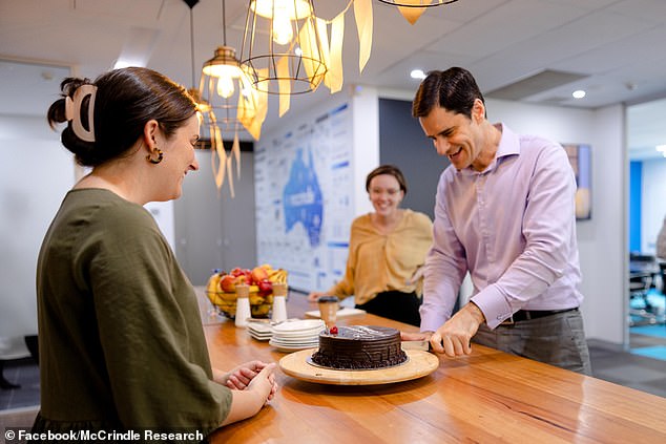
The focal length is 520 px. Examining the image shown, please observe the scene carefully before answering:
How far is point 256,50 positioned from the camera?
3.88 metres

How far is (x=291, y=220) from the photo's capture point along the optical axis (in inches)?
266

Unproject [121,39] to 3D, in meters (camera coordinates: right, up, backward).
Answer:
(-1.48, 1.28, -3.64)

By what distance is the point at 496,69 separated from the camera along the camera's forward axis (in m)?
4.54

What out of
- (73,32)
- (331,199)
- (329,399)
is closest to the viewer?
(329,399)

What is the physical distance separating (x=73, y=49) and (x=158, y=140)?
11.1ft

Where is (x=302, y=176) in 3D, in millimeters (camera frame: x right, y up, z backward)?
(-375, 547, -6320)

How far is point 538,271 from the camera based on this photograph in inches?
62.8

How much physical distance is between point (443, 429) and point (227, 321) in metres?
1.58

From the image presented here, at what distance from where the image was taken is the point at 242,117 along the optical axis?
8.94 ft

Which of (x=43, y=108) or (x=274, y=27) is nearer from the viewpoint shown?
(x=274, y=27)

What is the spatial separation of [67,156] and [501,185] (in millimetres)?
4022

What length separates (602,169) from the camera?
5.92 metres

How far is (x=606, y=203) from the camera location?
5.87m

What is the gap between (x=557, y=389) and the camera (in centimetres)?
129

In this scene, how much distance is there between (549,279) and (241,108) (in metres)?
1.75

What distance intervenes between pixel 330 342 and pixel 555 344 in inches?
32.8

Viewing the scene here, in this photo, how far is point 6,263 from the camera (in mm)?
4477

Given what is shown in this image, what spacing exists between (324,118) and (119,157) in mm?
4701

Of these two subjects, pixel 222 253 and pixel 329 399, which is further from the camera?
pixel 222 253

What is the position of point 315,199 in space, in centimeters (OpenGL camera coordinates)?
(-20, 25, -593)

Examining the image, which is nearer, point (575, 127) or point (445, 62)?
point (445, 62)

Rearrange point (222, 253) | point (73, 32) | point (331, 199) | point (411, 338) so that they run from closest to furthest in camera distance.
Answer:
point (411, 338) → point (73, 32) → point (331, 199) → point (222, 253)
